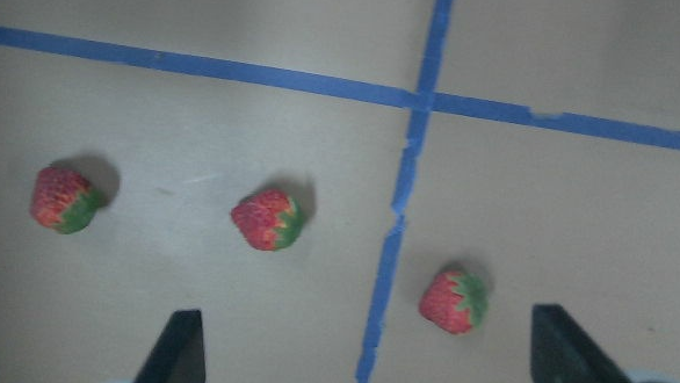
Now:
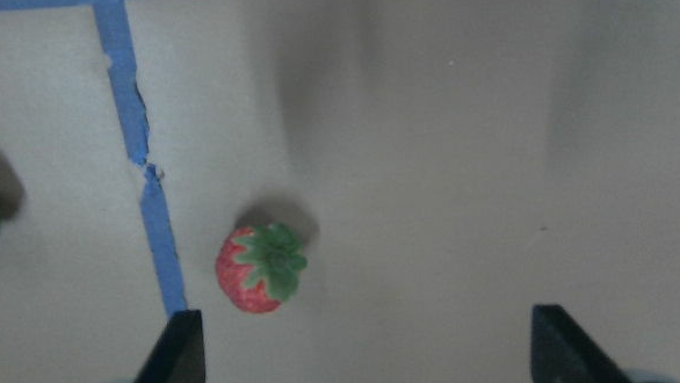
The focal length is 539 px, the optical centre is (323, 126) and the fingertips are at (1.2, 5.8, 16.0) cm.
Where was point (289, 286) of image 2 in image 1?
[480, 318]
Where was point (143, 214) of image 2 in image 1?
[384, 244]
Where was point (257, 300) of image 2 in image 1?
[459, 320]
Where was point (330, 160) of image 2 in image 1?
[518, 243]
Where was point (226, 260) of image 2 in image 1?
[443, 289]
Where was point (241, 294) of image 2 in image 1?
[450, 314]
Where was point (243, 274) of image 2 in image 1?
[457, 300]
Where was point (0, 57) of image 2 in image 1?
[343, 126]
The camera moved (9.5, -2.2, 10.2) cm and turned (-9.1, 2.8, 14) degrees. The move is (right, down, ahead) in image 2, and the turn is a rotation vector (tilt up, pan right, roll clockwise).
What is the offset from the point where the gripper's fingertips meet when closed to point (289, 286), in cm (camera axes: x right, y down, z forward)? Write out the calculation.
Match in image 1: (480, 318)
Lens distortion: small
With the camera's turn undone = (480, 318) rotated by (9.1, -2.8, -14) degrees = (476, 187)
Shift in x = 476 - 289 = 187 px
Pixels from centre = 476 - 323 = 153 px
Depth = (focal length * move right - pixels from centre * move ahead) / shift = (539 * 9.5 - 153 * 10.2) / 187 = (5120.5 - 1560.6) / 187 = 3559.9 / 187 = 19.0 cm
Right of the camera = (x - centre x) * depth / focal length = (289 - 323) * 19.0 / 539 = -1.2 cm
Down from the camera = (y - centre y) * depth / focal length = (286 - 126) * 19.0 / 539 = 5.6 cm
From the fingertips = (right, down, depth) - fingertips = (-1.2, 5.6, 19.0) - (1.2, 5.8, 16.0) = (-2.4, -0.2, 3.0) cm
Between the fingers? no
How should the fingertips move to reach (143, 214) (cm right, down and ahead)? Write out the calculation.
Match in image 1: (384, 244)
Lens distortion: small
With the camera's turn undone = (384, 244) rotated by (9.1, -2.8, -14) degrees = (372, 143)
Shift in x = 372 - 143 = 229 px
Pixels from centre = 372 - 323 = 49 px
Depth = (focal length * move right - pixels from centre * move ahead) / shift = (539 * 9.5 - 49 * 10.2) / 229 = (5120.5 - 499.8) / 229 = 4620.7 / 229 = 20.2 cm
Right of the camera = (x - centre x) * depth / focal length = (143 - 323) * 20.2 / 539 = -6.7 cm
Down from the camera = (y - centre y) * depth / focal length = (214 - 126) * 20.2 / 539 = 3.3 cm
From the fingertips = (right, down, depth) - fingertips = (-6.7, 3.3, 20.2) - (1.2, 5.8, 16.0) = (-7.9, -2.5, 4.2) cm
Between the fingers? no
